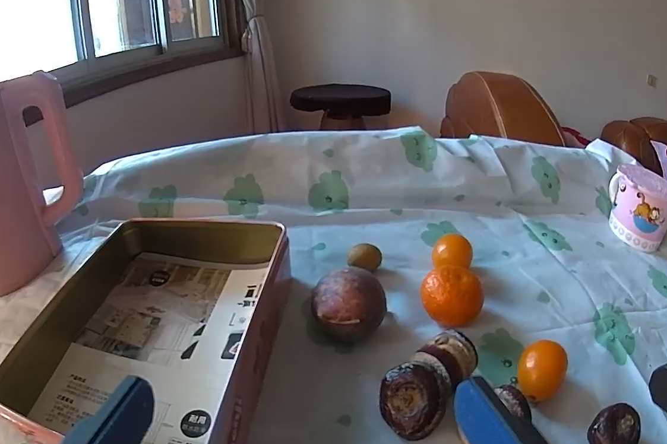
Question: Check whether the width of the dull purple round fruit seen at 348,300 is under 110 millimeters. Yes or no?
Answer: Yes.

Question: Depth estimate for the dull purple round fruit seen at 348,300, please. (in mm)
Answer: 214 millimeters.

